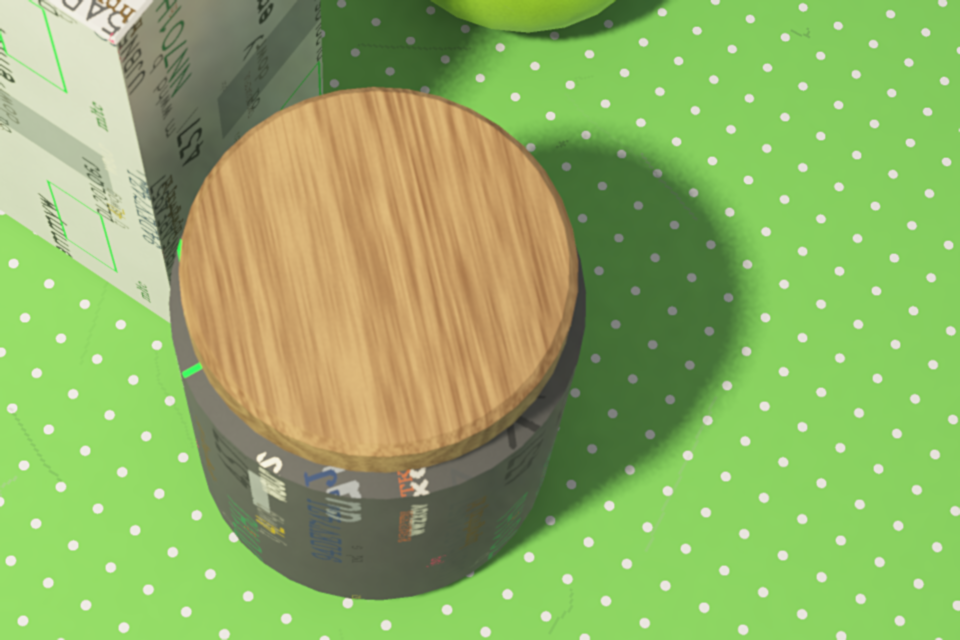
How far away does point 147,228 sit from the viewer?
19.27 inches

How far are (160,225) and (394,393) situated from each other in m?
0.093

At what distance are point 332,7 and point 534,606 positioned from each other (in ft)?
0.573

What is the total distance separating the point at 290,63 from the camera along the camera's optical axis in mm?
502

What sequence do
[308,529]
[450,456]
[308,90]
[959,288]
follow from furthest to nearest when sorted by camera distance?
[959,288], [308,90], [308,529], [450,456]

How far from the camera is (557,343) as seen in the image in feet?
1.407

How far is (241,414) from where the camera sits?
0.428m

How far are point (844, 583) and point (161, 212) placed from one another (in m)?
0.193

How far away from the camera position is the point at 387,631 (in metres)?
0.522

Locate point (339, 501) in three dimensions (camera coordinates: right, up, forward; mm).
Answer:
(-29, -37, 439)

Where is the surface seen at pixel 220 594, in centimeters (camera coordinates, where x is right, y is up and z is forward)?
(-6.4, -6.7, 52.3)

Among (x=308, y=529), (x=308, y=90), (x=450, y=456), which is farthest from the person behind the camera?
(x=308, y=90)

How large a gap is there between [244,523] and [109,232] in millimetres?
78

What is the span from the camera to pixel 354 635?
0.521 metres

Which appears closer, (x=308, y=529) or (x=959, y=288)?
(x=308, y=529)

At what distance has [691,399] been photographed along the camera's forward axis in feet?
1.797

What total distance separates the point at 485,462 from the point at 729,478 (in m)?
0.121

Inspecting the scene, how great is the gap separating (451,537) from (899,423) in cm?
13.7

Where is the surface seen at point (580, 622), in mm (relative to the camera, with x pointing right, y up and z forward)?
(25, -75, 525)

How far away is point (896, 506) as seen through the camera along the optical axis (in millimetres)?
540

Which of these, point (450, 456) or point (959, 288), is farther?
point (959, 288)

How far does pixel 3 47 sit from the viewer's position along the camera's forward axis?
0.444 meters

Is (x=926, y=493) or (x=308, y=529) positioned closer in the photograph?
(x=308, y=529)
